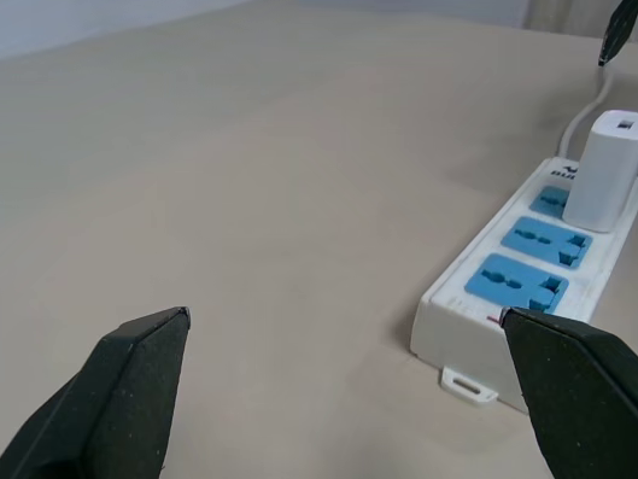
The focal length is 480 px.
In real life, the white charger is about 0.055 m long.
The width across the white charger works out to 0.024 m.
